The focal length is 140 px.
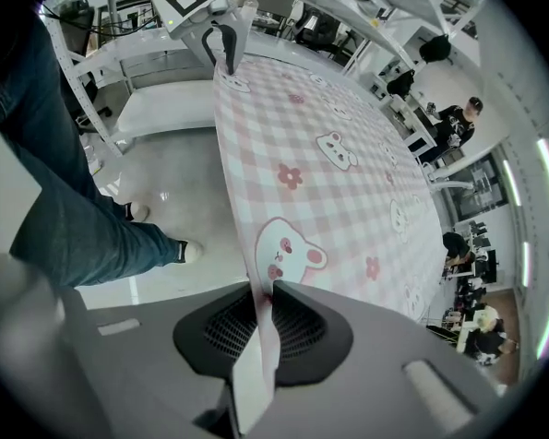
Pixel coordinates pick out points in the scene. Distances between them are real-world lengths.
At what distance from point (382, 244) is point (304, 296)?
0.603 feet

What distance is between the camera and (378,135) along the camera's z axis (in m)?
0.32

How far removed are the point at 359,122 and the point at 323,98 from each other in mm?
117

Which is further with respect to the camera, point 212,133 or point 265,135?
point 212,133

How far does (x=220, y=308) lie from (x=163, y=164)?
106.6 cm

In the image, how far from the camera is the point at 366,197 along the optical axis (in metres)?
0.20

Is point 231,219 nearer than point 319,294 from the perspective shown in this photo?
No

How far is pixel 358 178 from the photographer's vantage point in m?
0.21

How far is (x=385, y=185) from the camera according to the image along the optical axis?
0.24 metres

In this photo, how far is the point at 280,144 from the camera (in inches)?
6.70

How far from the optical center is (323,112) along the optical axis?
24.2 centimetres

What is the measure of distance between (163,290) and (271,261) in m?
0.81

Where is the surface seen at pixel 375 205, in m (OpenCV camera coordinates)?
(0.170, -0.022, 0.207)

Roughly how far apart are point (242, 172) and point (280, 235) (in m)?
0.07

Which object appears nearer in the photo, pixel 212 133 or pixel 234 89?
pixel 234 89

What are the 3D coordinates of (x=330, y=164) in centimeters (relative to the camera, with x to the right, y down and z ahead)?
(8.5, -8.2, 19.5)

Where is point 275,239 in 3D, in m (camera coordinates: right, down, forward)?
(0.001, 0.019, 0.132)

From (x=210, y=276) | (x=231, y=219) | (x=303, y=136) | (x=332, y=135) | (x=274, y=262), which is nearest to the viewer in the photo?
(x=274, y=262)

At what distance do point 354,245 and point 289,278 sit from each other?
101mm

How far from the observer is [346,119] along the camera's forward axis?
10.60 inches

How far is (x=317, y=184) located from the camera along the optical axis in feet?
0.57

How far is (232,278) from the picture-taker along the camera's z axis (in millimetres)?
728

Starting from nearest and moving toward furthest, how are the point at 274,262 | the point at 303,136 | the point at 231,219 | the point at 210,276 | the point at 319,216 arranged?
the point at 274,262 < the point at 319,216 < the point at 303,136 < the point at 210,276 < the point at 231,219
